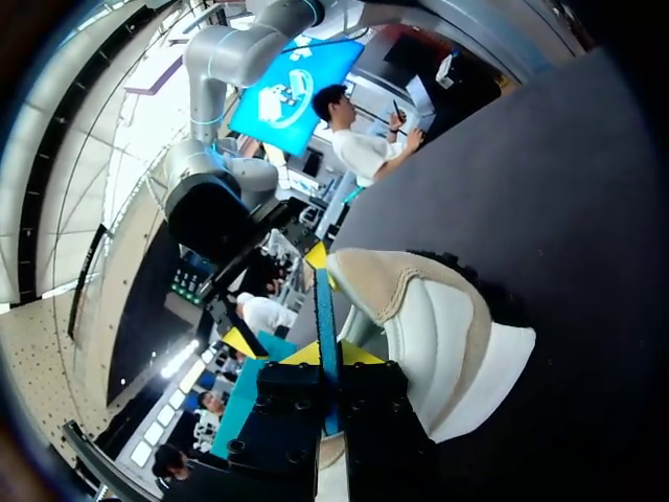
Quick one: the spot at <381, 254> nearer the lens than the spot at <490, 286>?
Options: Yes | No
Yes
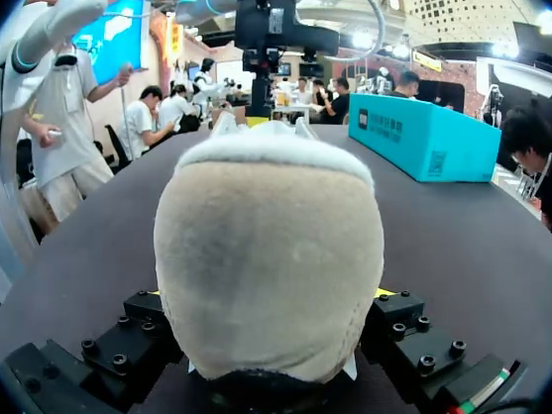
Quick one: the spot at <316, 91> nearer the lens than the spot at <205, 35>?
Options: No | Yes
Yes
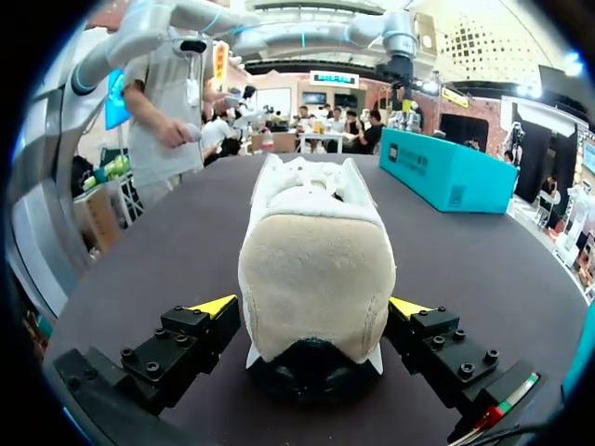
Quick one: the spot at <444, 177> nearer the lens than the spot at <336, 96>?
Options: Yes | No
Yes
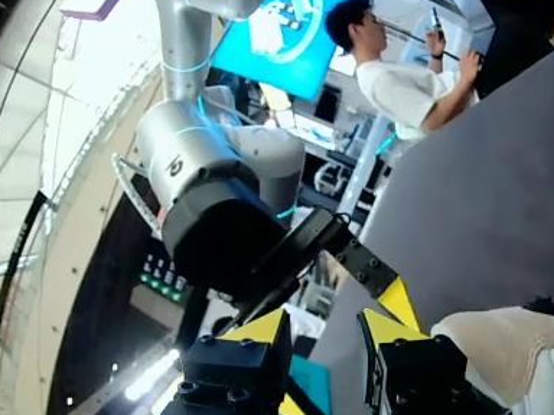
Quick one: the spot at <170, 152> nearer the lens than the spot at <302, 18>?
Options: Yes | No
Yes
